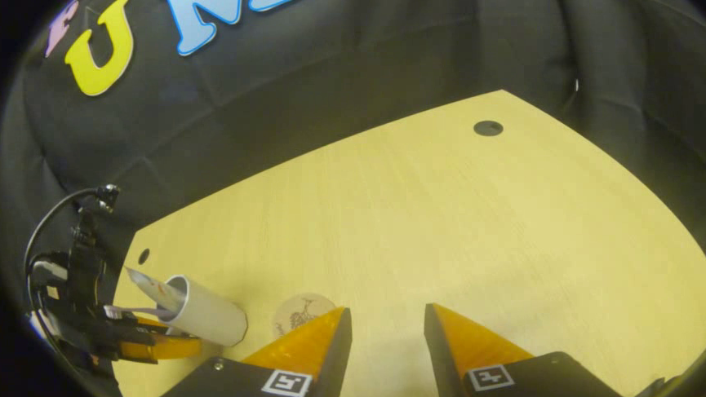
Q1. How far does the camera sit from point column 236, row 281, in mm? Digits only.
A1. 357

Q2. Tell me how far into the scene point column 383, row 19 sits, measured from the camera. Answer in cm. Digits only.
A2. 41.2

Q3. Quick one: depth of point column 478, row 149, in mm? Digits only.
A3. 385

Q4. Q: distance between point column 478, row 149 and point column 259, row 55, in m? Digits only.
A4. 0.480

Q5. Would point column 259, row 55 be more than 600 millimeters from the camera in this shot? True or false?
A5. false

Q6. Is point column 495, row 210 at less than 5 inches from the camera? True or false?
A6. false

